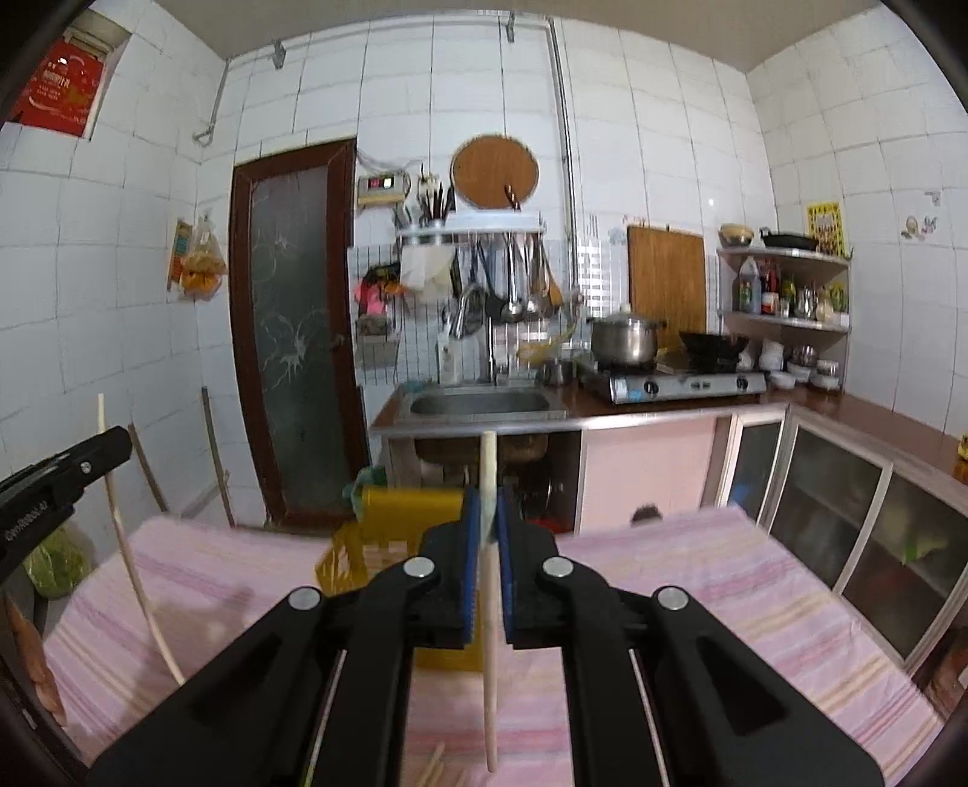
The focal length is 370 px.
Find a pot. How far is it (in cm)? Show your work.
Pixel: (623, 337)
Edges: (623, 364), (628, 312)
Size in the image = √((628 − 623)² + (364 − 312)²) = 52 px
Actual size ≈ 17.5 cm
Depth = focal length × actual size / size in the image = 370 × 17.5 / 52 = 124.5 cm
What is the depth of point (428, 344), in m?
1.526
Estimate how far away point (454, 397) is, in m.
1.311
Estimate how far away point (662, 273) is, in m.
1.506
